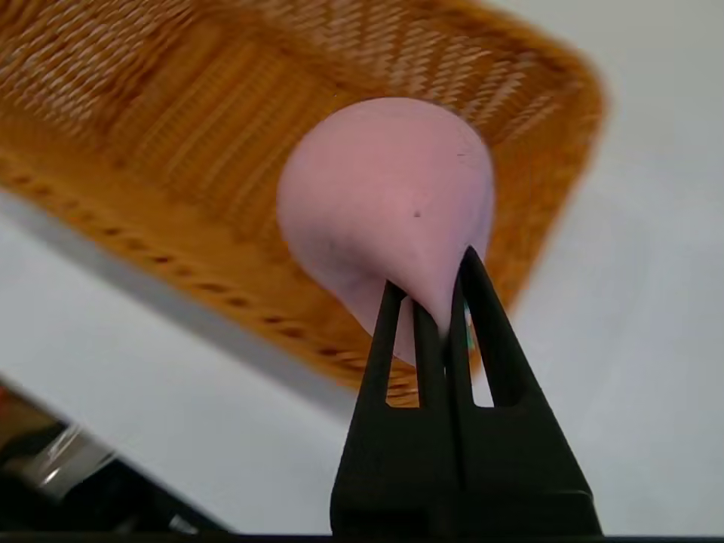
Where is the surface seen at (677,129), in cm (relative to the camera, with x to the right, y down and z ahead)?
(21.1, -9.5, 31.3)

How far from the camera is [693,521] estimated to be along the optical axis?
0.24 meters

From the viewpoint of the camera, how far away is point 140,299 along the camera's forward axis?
0.28 m

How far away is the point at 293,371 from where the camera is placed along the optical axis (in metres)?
0.27

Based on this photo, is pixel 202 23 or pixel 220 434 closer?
pixel 220 434

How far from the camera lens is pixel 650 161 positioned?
0.31m

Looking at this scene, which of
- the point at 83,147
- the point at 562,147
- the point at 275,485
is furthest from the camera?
the point at 83,147

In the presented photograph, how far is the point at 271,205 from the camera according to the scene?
11.65 inches

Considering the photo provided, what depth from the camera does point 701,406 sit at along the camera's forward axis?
26.1cm

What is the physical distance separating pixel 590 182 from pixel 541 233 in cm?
11.8

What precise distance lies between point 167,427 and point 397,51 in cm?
24.4

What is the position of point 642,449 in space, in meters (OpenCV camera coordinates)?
(0.152, 0.096, 0.254)

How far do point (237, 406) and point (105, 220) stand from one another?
115mm

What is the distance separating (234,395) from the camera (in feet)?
0.87

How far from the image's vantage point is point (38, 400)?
0.875ft

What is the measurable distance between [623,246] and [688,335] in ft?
0.21

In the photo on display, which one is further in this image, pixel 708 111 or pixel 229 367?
pixel 708 111

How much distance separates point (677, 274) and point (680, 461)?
0.352ft

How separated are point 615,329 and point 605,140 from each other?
12.6 centimetres

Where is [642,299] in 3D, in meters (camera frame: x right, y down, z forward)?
(0.166, 0.017, 0.279)

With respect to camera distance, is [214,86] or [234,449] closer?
[234,449]

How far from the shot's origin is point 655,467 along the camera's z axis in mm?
251

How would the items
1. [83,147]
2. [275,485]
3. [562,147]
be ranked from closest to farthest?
[562,147] → [275,485] → [83,147]
